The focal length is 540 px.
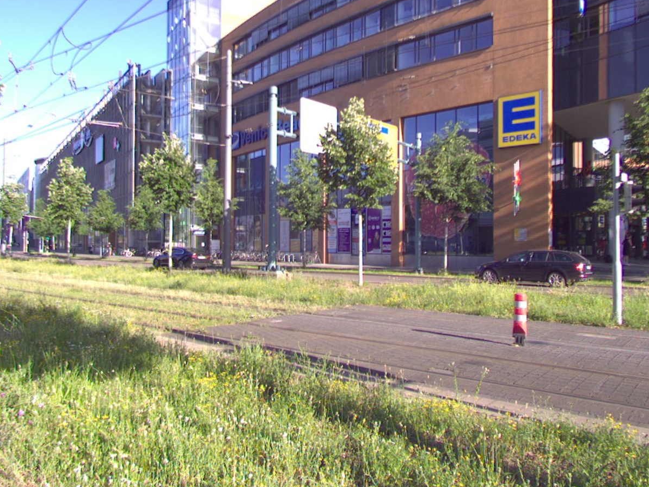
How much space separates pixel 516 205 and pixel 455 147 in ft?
21.0

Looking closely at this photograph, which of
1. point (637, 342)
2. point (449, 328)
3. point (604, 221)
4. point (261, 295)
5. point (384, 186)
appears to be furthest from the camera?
point (604, 221)

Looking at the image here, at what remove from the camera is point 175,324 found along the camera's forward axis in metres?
11.1

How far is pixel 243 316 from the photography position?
1245 centimetres

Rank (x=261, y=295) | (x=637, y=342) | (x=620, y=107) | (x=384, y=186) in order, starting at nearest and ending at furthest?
(x=637, y=342) < (x=261, y=295) < (x=384, y=186) < (x=620, y=107)

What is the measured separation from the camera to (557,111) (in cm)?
3514

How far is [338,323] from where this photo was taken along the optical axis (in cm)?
1119

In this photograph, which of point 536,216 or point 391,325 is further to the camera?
point 536,216

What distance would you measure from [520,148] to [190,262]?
20.9 m

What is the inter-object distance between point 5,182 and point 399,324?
4189cm

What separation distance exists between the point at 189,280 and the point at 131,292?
424 centimetres

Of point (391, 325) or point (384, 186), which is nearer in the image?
point (391, 325)

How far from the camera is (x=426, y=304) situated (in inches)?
562

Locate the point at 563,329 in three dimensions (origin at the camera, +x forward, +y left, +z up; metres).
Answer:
(10.97, -4.69, -1.64)

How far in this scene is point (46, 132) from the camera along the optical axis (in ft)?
64.2

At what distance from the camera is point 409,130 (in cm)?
3958

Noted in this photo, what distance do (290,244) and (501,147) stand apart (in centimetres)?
2067

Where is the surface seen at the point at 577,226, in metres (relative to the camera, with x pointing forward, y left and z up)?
(43.34, -19.72, 1.27)

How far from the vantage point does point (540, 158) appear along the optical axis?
32.3 m

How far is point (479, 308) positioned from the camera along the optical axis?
44.4 ft

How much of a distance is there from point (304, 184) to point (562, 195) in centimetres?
1742

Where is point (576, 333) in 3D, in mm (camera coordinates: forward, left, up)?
(10229, -4619, -1600)
